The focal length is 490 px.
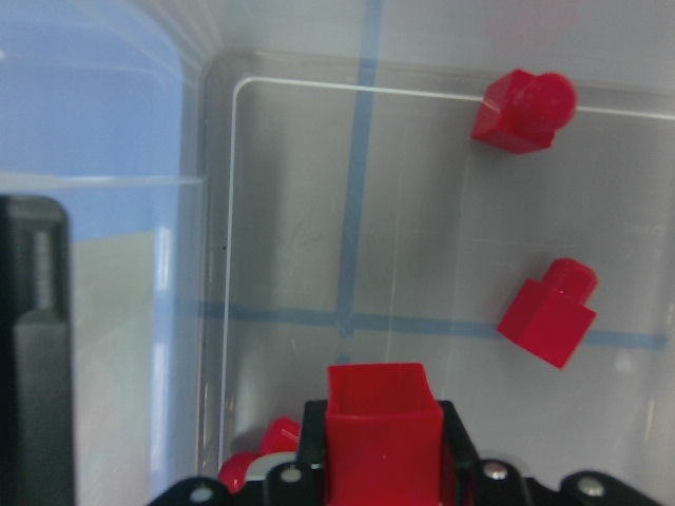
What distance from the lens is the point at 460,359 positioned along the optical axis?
341 mm

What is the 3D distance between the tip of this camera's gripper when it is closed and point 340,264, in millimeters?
176

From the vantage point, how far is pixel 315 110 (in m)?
0.31

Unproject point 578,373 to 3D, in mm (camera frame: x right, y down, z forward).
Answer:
(167, 83, 343)

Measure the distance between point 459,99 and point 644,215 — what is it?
0.483ft

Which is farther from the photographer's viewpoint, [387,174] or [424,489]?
[387,174]

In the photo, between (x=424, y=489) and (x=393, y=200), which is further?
(x=393, y=200)

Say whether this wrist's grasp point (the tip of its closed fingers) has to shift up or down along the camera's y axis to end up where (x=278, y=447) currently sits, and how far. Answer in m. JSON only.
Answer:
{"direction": "down", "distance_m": 0.065}

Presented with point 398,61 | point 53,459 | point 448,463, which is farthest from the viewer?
point 398,61

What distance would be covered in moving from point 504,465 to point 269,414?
0.823 ft

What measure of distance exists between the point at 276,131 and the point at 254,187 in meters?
0.04

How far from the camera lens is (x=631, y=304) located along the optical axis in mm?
334

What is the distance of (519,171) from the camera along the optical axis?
324 mm

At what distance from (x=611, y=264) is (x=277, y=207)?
22.8 cm

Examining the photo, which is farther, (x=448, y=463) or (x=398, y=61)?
(x=398, y=61)

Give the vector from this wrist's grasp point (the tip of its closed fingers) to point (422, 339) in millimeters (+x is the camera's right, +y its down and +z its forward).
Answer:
(44, 1, 177)

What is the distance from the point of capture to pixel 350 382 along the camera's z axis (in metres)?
0.16

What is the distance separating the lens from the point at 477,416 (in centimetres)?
34.8

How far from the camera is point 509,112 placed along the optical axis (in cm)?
27.8

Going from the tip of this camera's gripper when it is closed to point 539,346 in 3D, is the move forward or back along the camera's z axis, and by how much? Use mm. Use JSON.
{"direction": "forward", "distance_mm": 141}

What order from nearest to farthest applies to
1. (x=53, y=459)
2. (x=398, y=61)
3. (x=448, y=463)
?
(x=448, y=463) < (x=53, y=459) < (x=398, y=61)

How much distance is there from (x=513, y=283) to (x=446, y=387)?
3.39 inches

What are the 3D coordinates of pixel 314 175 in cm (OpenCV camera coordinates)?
(-1.7, -5.2, 31.9)

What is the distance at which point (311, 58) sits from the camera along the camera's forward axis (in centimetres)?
30.3

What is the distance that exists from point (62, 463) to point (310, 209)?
20.3 cm

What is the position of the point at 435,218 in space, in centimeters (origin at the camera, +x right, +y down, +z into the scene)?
(6.3, -2.4, 32.7)

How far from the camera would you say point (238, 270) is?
327 mm
